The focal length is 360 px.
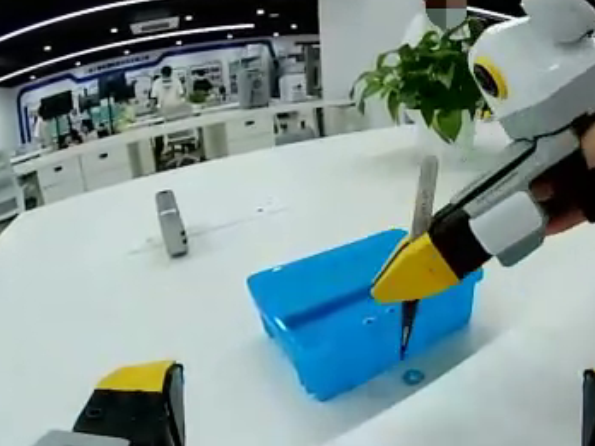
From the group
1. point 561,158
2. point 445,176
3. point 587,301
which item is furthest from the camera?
point 445,176

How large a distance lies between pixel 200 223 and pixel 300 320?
1.143ft

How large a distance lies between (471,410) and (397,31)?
123.95 inches

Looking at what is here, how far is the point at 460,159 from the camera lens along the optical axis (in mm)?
769

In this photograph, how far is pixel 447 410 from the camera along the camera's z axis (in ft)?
0.67

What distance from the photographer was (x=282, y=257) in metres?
0.46

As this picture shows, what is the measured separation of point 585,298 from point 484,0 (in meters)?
5.37

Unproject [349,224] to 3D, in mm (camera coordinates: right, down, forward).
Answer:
(76, 3, 524)

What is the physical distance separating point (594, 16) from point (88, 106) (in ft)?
21.02

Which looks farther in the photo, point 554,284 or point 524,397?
point 554,284

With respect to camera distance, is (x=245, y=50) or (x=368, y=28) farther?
(x=245, y=50)

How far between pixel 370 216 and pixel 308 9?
5245mm

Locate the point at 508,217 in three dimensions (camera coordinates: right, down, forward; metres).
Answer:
(0.092, -0.001, 0.139)

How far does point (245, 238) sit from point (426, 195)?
377 millimetres

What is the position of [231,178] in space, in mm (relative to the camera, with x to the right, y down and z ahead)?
(-163, -105, 871)

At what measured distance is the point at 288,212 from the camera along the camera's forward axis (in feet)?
1.97

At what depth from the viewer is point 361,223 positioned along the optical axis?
523 millimetres

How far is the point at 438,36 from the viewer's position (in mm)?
680

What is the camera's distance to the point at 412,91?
69.5 cm

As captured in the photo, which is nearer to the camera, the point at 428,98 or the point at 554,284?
the point at 554,284

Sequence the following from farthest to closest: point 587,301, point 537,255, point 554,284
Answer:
point 537,255
point 554,284
point 587,301

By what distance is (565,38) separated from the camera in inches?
4.76

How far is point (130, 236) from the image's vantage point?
0.60 metres
